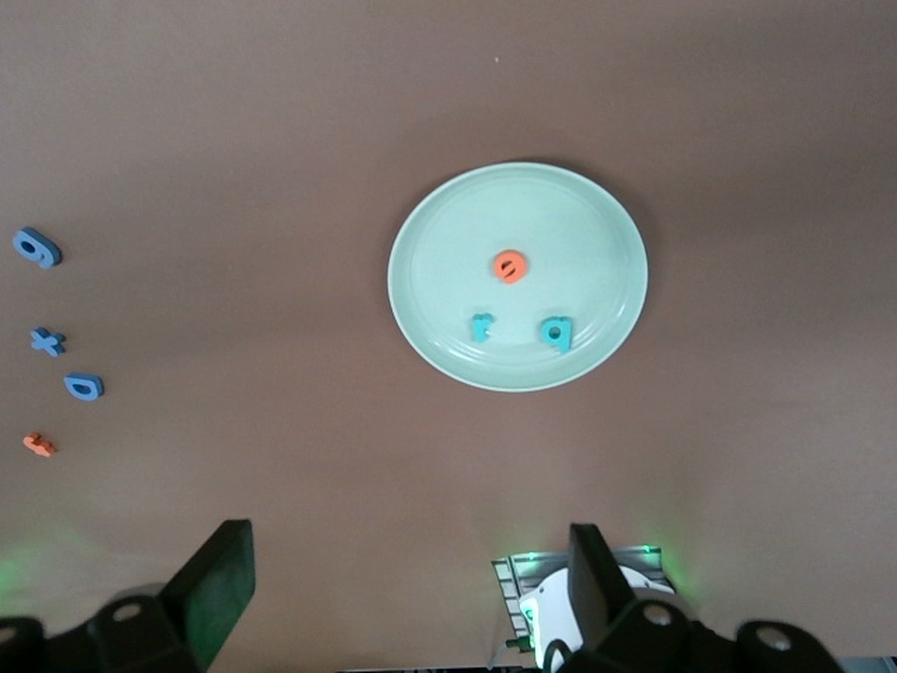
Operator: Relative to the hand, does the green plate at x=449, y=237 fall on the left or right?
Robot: Right
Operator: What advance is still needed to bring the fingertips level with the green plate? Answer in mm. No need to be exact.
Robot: 273 mm
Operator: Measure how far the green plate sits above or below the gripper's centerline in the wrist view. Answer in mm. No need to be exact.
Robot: Up 108 mm
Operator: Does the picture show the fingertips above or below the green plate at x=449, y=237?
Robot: Below
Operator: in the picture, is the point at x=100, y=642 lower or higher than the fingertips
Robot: Lower
